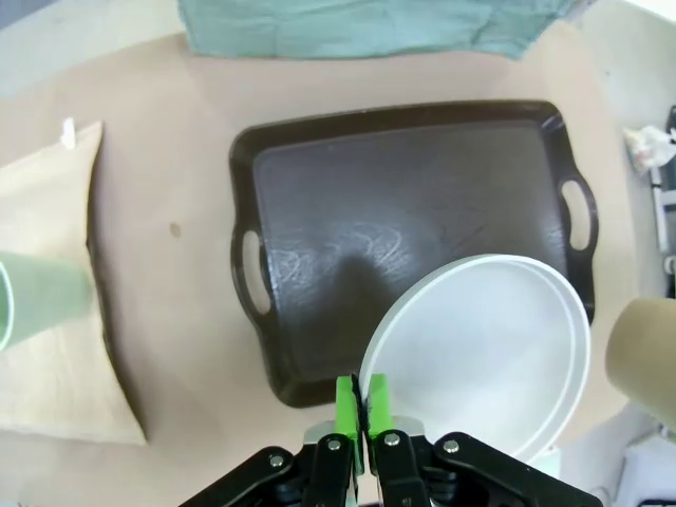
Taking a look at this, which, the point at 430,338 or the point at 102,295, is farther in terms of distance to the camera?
the point at 102,295

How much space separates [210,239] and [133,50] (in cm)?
24.1

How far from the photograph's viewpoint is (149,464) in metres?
0.367

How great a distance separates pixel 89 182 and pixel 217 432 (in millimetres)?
304

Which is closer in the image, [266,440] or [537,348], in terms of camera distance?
[537,348]

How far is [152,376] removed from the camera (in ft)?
1.202

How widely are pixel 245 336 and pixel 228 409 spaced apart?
0.086 meters

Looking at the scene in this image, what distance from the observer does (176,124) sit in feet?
1.192

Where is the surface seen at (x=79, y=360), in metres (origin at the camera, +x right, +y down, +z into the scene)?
(-0.269, 0.106, 0.338)

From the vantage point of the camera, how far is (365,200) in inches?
15.22

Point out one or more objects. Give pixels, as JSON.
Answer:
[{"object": "tray", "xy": [412, 232]}]

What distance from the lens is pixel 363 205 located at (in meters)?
0.386

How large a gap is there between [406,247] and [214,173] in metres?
0.212

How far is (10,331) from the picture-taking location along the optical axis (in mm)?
211

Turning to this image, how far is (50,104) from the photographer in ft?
1.071

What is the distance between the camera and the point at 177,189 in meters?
0.367

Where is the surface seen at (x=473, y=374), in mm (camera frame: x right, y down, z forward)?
(70, 55, 174)
